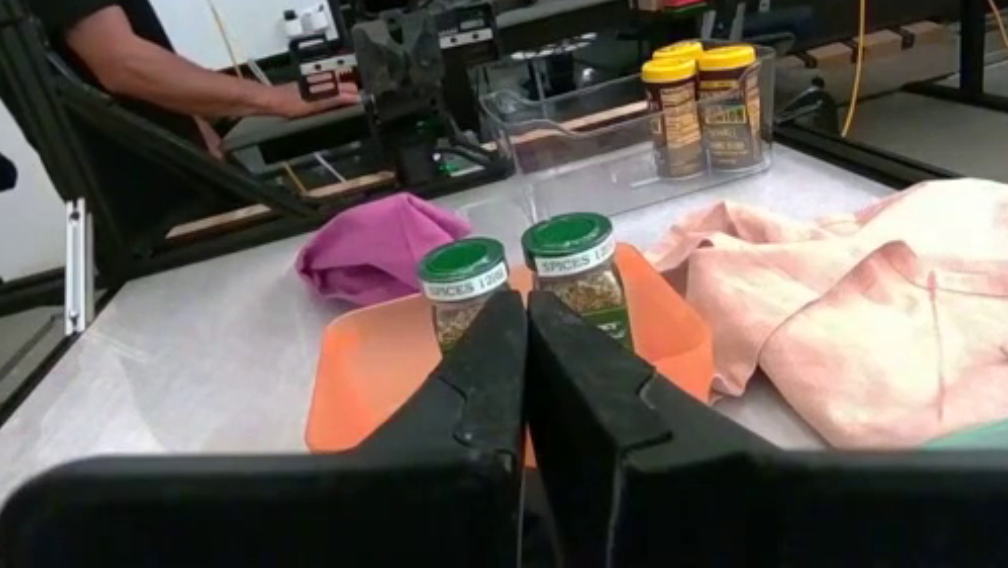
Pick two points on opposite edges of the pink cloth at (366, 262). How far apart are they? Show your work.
Physical size ~ 10.5 cm
Edge pixels: (336, 298), (421, 200)
Size in pixels = sqrt((421 - 336)**2 + (298 - 200)**2) = 130 px
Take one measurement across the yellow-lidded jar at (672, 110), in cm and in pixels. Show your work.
Physical size ~ 11.1 cm
Edge pixels: (668, 57), (679, 176)
Size in pixels = sqrt((679 - 668)**2 + (176 - 57)**2) = 120 px
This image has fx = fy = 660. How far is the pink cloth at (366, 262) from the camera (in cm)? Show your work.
Distance = focal length * physical size / size in pixels = 660 * 10.5 / 130 = 53.3 cm
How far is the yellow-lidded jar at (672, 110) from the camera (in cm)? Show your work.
Distance = focal length * physical size / size in pixels = 660 * 11.1 / 120 = 61.0 cm
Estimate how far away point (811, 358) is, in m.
0.312
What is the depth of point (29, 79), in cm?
67.4
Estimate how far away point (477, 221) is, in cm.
66.4
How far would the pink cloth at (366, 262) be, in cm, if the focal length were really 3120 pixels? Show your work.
Distance = focal length * physical size / size in pixels = 3120 * 10.5 / 130 = 252.0 cm
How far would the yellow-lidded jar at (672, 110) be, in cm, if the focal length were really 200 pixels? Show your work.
Distance = focal length * physical size / size in pixels = 200 * 11.1 / 120 = 18.5 cm
